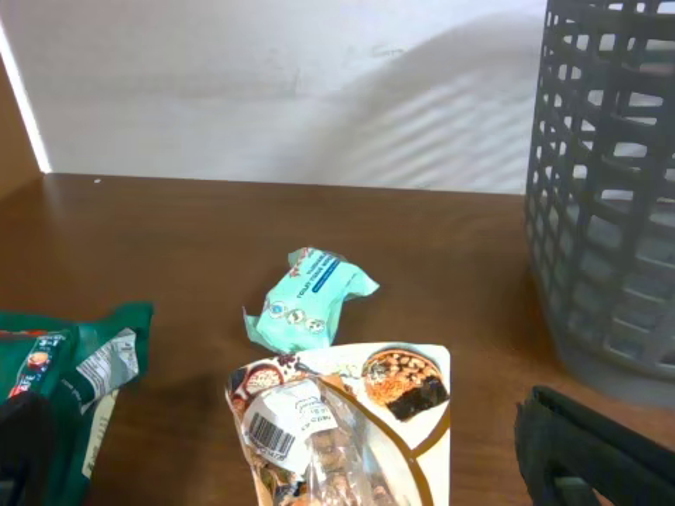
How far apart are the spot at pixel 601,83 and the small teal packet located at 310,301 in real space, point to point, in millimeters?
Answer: approx 218 mm
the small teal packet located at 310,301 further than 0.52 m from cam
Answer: No.
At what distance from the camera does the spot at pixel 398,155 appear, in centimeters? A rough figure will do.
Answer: Roughly 60 cm from the viewpoint.
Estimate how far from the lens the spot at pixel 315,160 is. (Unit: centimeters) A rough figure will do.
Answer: 62 cm from the camera.
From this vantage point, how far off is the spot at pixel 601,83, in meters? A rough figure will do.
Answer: Around 0.24 m.
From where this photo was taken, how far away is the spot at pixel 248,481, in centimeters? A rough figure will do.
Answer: Roughly 26 cm.
